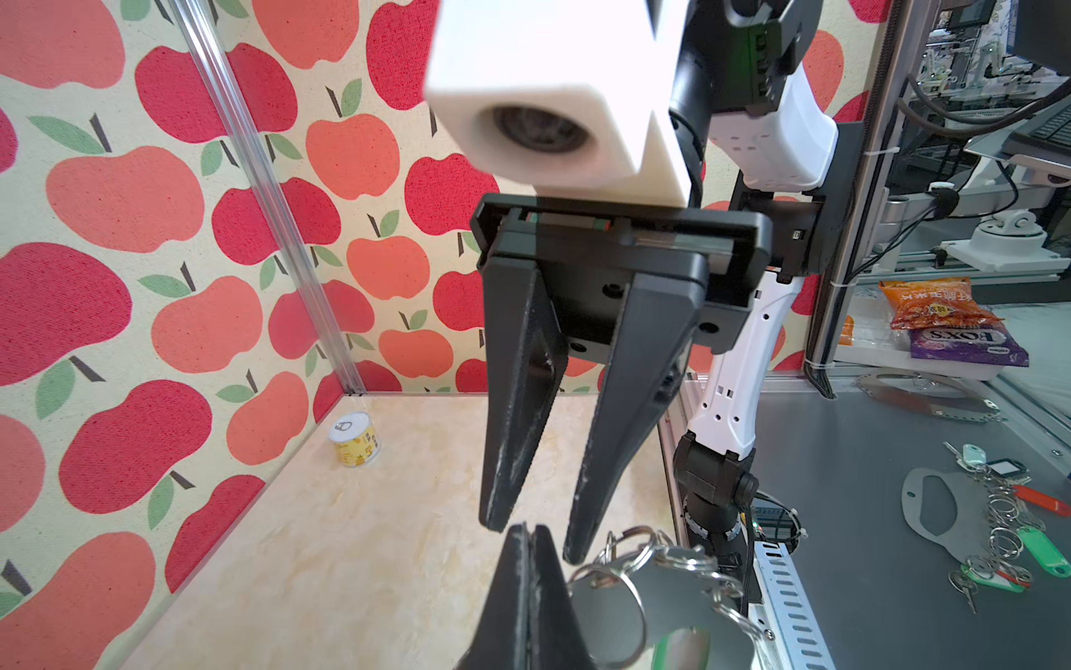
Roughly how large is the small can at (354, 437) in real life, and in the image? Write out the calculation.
Actual size ≈ 9.4 cm
Opposite edges: (345, 414), (364, 463)
Apparent size = √((364 − 345)² + (463 − 414)²) = 53 px
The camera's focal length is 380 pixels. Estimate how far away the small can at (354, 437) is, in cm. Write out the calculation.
Depth = focal length × actual size ÷ apparent size = 380 × 9.4 ÷ 53 = 67.4 cm
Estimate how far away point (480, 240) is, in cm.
15.1
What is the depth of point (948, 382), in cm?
66.1
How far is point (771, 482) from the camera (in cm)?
55.4
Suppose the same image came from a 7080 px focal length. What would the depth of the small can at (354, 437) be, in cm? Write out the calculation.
Depth = focal length × actual size ÷ apparent size = 7080 × 9.4 ÷ 53 = 1255.7 cm
